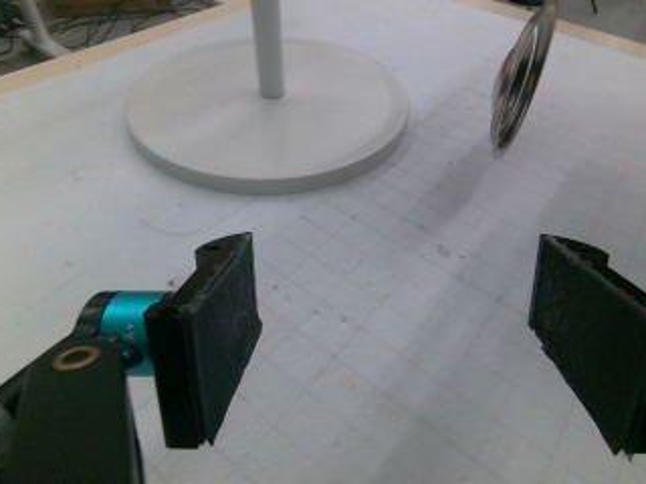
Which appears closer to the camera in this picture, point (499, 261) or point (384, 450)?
point (384, 450)

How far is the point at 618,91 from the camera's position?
14.96 inches

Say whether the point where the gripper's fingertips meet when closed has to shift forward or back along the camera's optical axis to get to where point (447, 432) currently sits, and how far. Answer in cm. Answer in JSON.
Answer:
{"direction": "forward", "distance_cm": 6.3}

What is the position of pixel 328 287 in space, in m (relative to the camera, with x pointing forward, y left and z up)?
(0.225, -0.003, -0.023)

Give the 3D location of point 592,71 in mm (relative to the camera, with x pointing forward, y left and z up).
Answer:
(405, -261, 165)

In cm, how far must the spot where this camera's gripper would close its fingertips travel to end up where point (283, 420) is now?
9.9

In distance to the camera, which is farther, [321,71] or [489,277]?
[321,71]

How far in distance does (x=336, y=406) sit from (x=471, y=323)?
78mm

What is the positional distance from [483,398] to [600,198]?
0.18 metres

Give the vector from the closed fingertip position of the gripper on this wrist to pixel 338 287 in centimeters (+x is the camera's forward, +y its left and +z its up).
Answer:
(11.3, 0.9, -1.6)

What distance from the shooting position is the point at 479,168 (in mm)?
297

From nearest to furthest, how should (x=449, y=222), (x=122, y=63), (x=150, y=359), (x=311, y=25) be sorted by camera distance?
(x=150, y=359), (x=449, y=222), (x=122, y=63), (x=311, y=25)

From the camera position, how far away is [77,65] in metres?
0.39

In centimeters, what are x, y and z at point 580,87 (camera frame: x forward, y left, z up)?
(38.3, -23.5, 14.1)

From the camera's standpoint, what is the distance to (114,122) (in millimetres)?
324

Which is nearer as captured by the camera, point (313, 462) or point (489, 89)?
point (313, 462)

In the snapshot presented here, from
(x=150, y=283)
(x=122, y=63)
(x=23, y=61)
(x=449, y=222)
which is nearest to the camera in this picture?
(x=150, y=283)

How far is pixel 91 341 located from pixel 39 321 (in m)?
0.17

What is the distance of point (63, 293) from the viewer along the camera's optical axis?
0.22 m

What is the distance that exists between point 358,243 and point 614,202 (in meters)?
0.18

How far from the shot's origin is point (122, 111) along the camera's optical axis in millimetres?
334

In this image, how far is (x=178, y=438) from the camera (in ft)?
0.24

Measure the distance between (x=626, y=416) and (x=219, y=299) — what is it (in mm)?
74

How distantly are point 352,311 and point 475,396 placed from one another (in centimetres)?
6.8

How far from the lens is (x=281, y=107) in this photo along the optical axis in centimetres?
32.2

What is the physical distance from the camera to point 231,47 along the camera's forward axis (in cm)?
38.7

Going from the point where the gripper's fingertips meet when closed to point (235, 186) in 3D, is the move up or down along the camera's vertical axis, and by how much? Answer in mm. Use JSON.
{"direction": "up", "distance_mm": 41}
